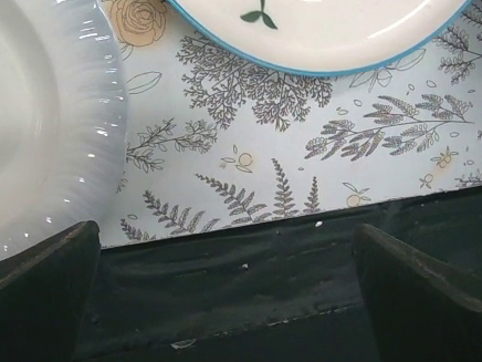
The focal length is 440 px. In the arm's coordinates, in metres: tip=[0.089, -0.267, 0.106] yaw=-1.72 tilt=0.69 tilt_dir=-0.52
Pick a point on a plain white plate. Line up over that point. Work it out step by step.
Plain white plate: pixel (6, 105)
Where the gripper would land: (179, 177)
Offset right in the picture ≈ -0.080 m
Offset up in the picture ≈ 0.041 m
Picture right, in the arm's axes = (cos(yaw), sin(yaw)) = (cos(-1.72), sin(-1.72)) = (-0.149, -0.989)
Picture up, in the arm's axes = (-sin(yaw), cos(yaw)) = (0.989, -0.149)
Move = offset right × picture right + offset up × picture up = -0.080 × (-0.149, -0.989) + 0.041 × (0.989, -0.149) = (0.052, 0.073) m
Goal = tip + move = (0.089, -0.267) + (0.052, 0.073) = (0.141, -0.194) m
Length of the move = √(0.052² + 0.073²) = 0.090 m
Lined up already (within 0.02 m)? 0.090 ≥ 0.02, so no
